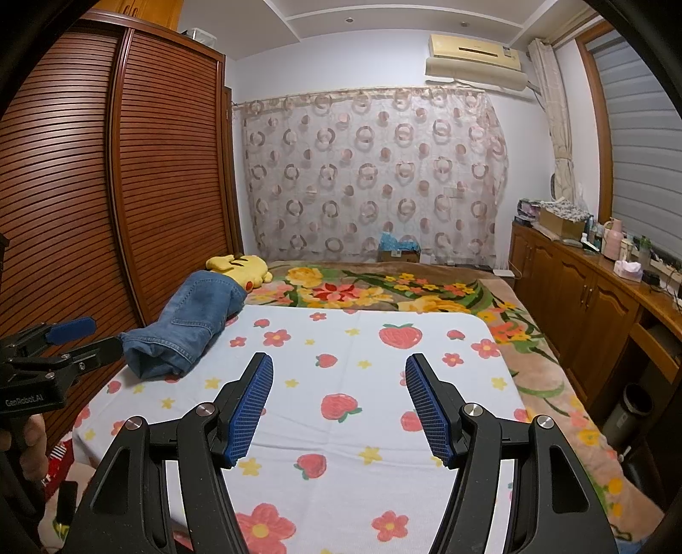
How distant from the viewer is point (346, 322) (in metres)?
0.479

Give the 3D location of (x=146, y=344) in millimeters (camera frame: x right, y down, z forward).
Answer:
(-280, 76, 308)

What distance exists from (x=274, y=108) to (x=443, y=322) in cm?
211.3

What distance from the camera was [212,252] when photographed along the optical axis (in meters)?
1.169

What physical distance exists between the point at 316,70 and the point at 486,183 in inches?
63.01

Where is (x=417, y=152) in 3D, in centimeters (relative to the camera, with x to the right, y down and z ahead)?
(57.0, -103.7, 173.8)

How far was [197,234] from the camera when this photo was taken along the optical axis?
1048 millimetres

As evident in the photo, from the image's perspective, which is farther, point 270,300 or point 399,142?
point 399,142

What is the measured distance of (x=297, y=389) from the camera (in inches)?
12.96

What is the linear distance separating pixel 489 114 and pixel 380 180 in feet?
3.493

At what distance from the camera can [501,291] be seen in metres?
1.173

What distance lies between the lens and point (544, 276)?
138.5 centimetres

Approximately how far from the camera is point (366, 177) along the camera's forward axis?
6.195ft

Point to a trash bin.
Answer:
[627,409]

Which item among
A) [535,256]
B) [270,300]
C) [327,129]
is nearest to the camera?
[270,300]

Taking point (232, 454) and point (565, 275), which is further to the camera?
point (565, 275)

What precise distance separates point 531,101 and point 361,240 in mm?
1948

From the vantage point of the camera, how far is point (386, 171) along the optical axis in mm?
1847
